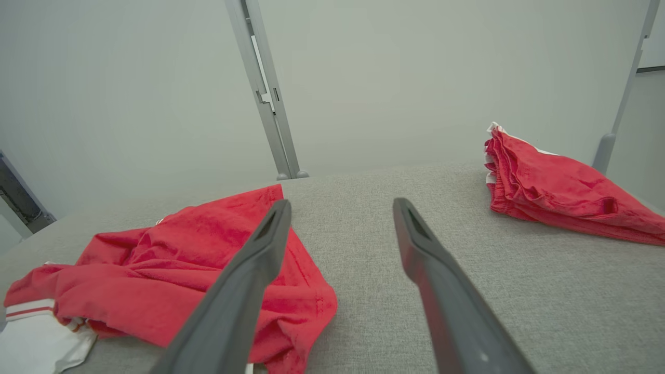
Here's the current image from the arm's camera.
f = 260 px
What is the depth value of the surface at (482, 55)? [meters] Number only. 0.648
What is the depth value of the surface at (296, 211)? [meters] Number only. 0.374
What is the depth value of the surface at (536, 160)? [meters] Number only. 0.314
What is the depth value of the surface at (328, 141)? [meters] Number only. 0.786
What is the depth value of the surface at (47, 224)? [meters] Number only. 0.981
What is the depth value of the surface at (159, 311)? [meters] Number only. 0.203
